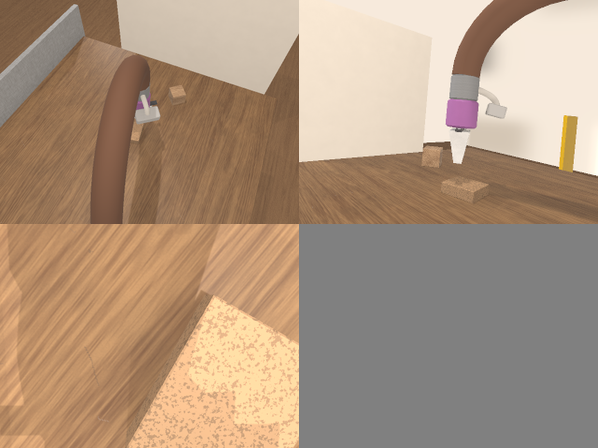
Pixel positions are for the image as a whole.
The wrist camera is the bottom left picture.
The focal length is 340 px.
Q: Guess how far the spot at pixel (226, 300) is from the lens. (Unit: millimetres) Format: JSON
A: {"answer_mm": 153}
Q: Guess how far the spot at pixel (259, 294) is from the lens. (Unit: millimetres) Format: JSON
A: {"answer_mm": 153}
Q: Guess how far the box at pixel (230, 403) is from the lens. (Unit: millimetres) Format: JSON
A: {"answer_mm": 136}
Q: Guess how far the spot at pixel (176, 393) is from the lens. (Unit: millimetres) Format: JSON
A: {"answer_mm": 135}
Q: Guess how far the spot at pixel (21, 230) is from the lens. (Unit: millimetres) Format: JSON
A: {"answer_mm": 147}
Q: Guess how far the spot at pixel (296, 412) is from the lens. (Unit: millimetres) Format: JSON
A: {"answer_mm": 137}
